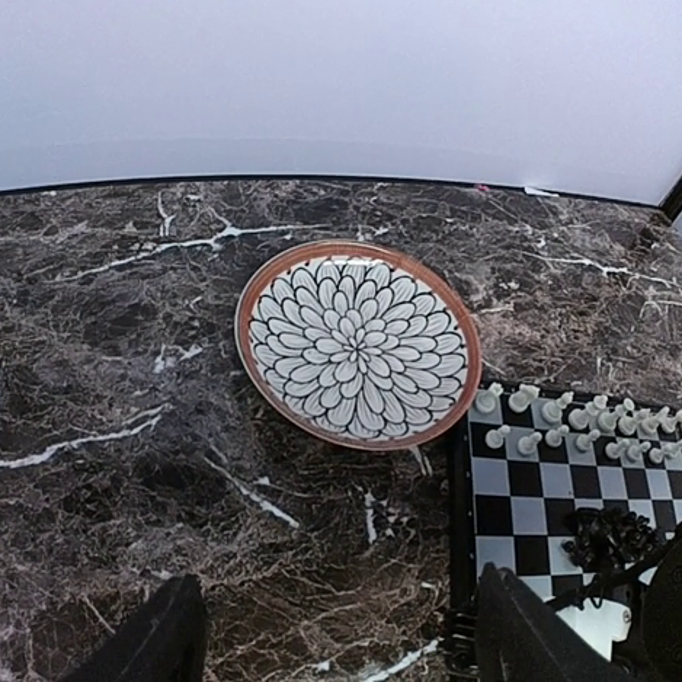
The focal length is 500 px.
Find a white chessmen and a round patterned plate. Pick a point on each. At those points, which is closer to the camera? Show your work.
White chessmen: at (495, 435), depth ~ 37.6 cm
Round patterned plate: at (356, 339), depth ~ 43.0 cm
Depths: 37.6 < 43.0
Answer: white chessmen
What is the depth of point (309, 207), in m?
0.537
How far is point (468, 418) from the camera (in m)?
0.396
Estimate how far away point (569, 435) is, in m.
0.404
